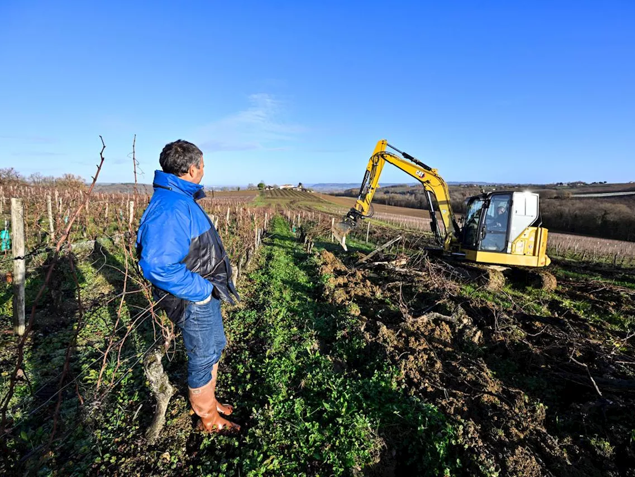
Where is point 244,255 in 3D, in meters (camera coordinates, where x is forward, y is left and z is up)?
(8.84, 2.06, -0.48)

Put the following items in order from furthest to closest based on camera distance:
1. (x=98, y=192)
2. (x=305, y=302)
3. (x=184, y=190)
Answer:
(x=98, y=192) > (x=305, y=302) > (x=184, y=190)

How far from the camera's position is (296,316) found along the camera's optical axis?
5.83m

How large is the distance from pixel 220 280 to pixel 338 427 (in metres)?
1.92

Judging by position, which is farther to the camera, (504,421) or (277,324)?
(277,324)

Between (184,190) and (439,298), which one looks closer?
(184,190)

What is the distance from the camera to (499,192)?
8447mm

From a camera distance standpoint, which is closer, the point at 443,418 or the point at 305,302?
the point at 443,418

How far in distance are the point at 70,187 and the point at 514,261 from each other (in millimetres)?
15133

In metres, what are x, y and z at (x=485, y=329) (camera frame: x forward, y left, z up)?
(5.39, -3.02, -1.63)

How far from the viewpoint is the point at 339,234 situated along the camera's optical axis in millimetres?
14125

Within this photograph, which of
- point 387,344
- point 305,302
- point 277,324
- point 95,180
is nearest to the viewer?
point 95,180

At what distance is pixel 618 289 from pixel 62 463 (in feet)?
38.2

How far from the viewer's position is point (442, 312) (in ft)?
19.7

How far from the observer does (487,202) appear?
860 cm

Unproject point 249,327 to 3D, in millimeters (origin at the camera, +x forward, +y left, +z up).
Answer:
(5365, 1167, -1544)

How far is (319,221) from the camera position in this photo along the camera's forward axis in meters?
20.7

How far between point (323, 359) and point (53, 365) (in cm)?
345

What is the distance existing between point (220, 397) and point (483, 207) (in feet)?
27.0

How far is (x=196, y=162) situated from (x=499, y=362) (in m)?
4.93

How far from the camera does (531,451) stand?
290cm

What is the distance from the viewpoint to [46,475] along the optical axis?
2.55m

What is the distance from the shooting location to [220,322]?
2.90 meters
